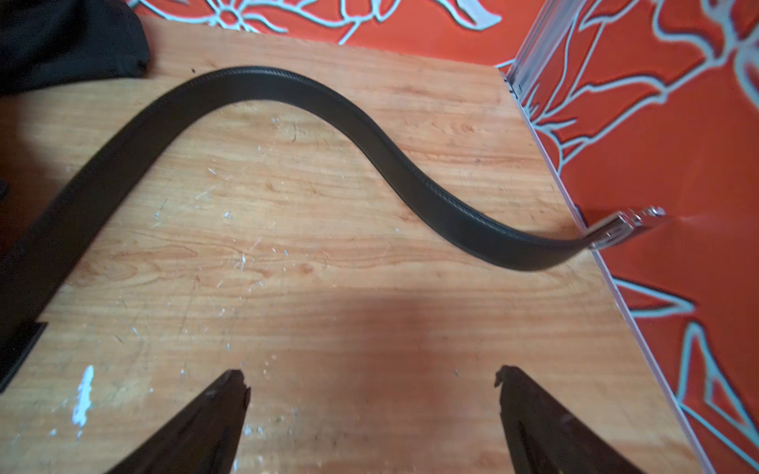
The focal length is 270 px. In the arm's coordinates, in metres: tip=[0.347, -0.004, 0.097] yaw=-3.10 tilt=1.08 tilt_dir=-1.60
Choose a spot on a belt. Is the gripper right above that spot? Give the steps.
Belt: pixel (254, 83)
Spot straight below the gripper: (355, 405)
Offset right in the image ≈ -0.124 m
Offset up in the image ≈ 0.269 m
Image right, in the arm's axes = (cos(yaw), sin(yaw)) = (cos(-3.10), sin(-3.10)) = (-0.999, -0.042)
Image up, in the arm's axes = (-sin(yaw), cos(yaw)) = (0.042, -0.999)
Move = offset right × image right + offset up × image up = -0.124 × (-0.999, -0.042) + 0.269 × (0.042, -0.999) = (0.135, -0.264) m
Goal = tip + move = (0.347, -0.004) + (0.135, -0.264) = (0.482, -0.268) m
Length of the move = √(0.135² + (-0.264)²) = 0.297 m
Lined up (within 0.02 m)? 0.297 ≥ 0.02, so no
